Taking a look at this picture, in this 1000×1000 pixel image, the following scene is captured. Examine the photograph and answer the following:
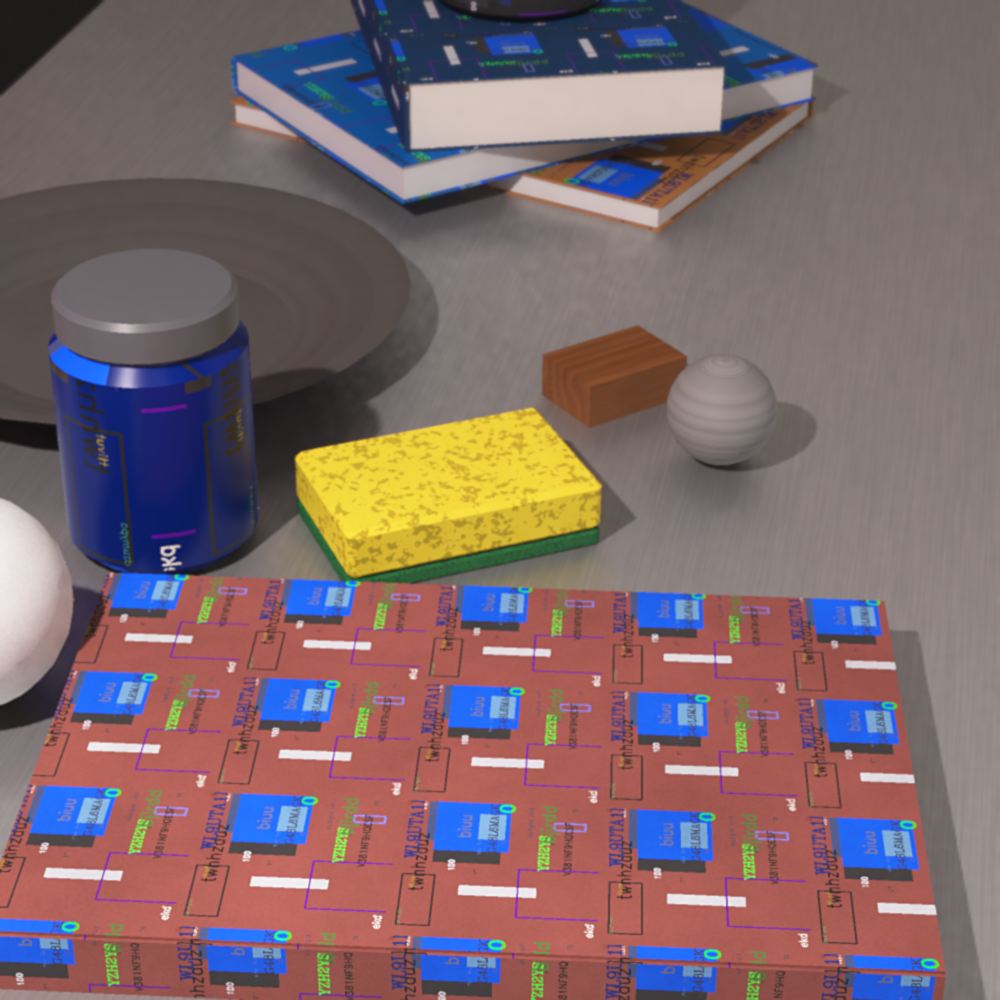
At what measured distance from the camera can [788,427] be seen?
0.846 meters

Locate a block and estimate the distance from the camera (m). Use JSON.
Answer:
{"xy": [611, 375], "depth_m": 0.843}

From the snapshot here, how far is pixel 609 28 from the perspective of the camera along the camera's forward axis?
3.401 feet

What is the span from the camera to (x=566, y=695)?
0.668m

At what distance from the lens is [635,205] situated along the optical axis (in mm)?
997

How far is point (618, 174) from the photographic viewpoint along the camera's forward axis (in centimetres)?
102.0

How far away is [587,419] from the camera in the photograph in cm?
84.4

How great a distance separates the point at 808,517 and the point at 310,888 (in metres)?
0.270

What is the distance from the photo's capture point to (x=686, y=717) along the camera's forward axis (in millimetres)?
659

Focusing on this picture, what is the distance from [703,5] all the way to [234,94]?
0.283m

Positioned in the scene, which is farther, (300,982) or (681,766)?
(681,766)

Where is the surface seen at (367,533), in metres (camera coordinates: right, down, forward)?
(-0.043, 0.011, 0.736)

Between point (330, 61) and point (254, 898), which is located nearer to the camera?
point (254, 898)

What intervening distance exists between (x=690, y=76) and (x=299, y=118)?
0.186 metres

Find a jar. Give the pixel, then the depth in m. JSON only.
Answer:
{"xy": [154, 411], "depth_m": 0.717}

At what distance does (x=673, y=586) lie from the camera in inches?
29.64

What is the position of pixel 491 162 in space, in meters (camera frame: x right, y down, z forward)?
(-0.004, -0.150, 1.009)

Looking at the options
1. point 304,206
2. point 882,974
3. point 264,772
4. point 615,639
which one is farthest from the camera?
point 304,206

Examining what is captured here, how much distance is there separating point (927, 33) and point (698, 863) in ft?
2.387
